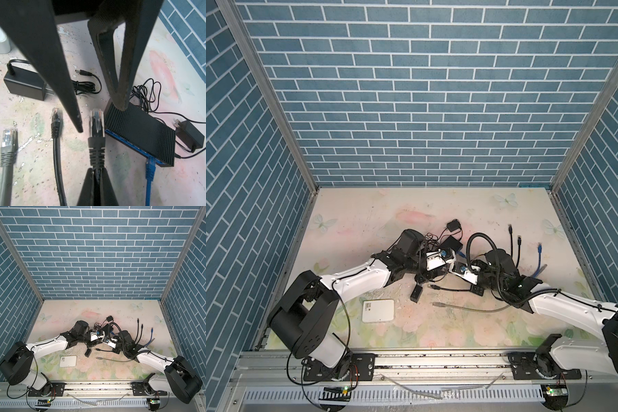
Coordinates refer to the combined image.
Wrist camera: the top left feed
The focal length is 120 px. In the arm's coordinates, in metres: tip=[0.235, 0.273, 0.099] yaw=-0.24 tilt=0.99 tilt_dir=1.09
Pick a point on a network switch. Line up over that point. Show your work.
Network switch: at (140, 135)
Spot straight below the gripper: (73, 173)
Gap right in the image ≈ 0.105 m
Gap up in the image ≈ 0.052 m
Image right, in the arm's axes = (cos(yaw), sin(yaw)) = (cos(-0.24), sin(-0.24)) = (0.971, -0.238)
Image up, in the arm's axes = (-sin(yaw), cos(yaw)) = (0.238, 0.971)
Move = gap right · image right + gap up · image up = 0.105 · (0.971, -0.238) + 0.052 · (0.238, 0.971) = (0.114, 0.026) m
New position = tip + move = (0.235, 0.273) + (0.114, 0.026) = (0.349, 0.299) m
Length of the move = √(0.114² + 0.026²) = 0.117 m
Already lined up (within 0.02 m)? 0.117 ≥ 0.02, so no
